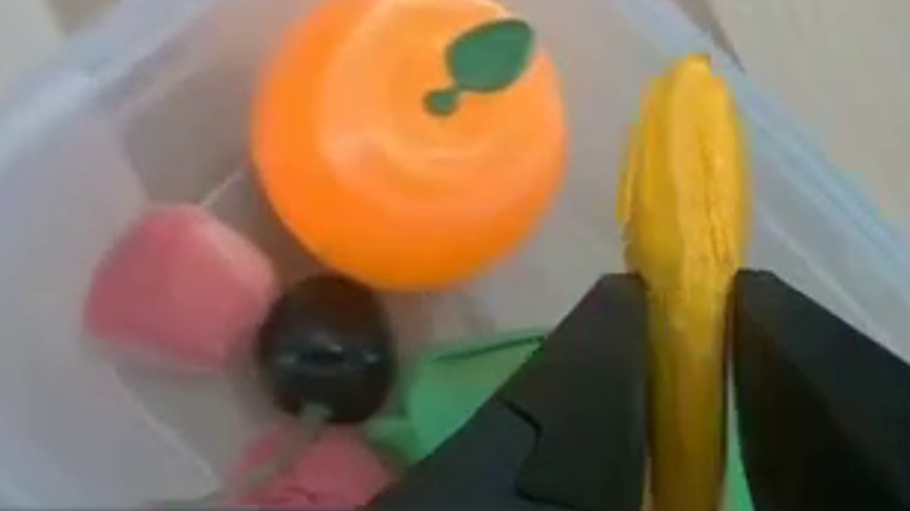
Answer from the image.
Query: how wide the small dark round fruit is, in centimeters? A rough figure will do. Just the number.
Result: 2
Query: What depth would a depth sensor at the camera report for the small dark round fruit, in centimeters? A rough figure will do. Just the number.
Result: 16
